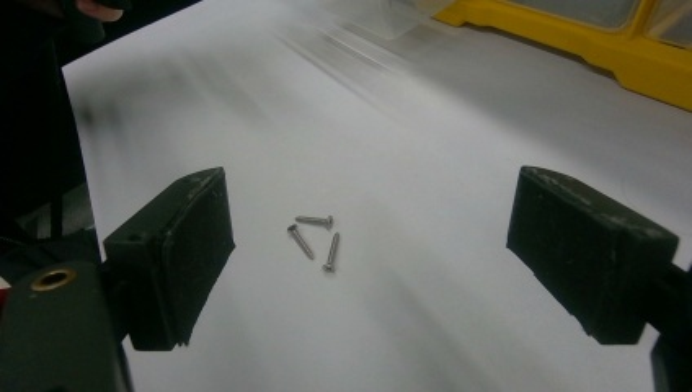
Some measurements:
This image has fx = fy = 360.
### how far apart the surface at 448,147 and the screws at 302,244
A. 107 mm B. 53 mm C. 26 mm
A

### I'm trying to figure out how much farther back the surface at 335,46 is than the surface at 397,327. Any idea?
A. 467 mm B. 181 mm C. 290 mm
B

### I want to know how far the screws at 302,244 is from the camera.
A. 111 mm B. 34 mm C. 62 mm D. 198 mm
D

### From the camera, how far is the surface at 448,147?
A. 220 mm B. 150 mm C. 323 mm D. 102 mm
A

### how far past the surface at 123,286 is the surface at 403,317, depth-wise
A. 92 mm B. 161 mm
A

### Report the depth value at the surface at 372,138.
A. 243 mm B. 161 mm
A

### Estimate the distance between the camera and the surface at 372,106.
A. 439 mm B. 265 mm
B

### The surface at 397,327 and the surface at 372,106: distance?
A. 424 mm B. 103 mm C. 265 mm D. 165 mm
D

